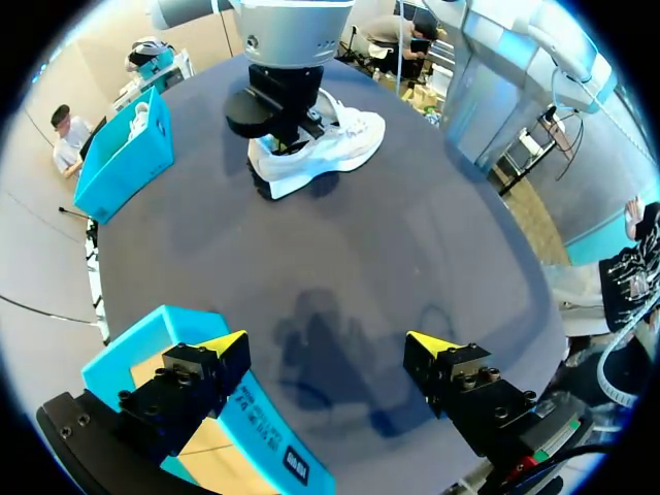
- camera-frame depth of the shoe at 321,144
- About 318 mm.
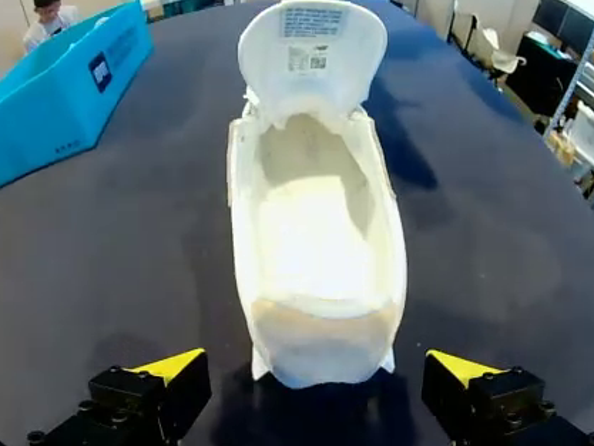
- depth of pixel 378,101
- About 358 mm.
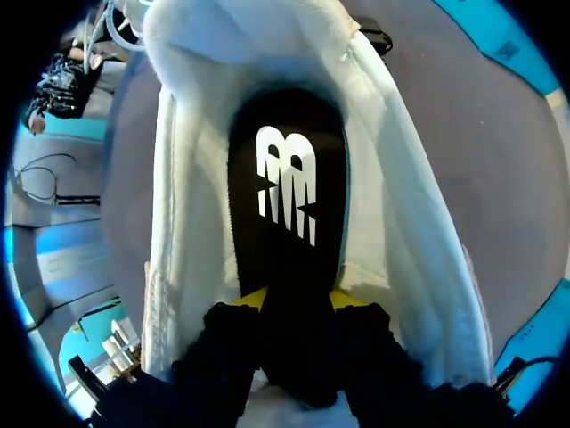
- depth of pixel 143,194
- About 158 mm.
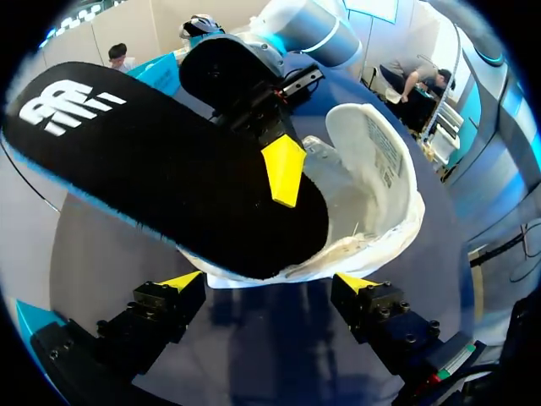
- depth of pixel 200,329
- About 157 mm.
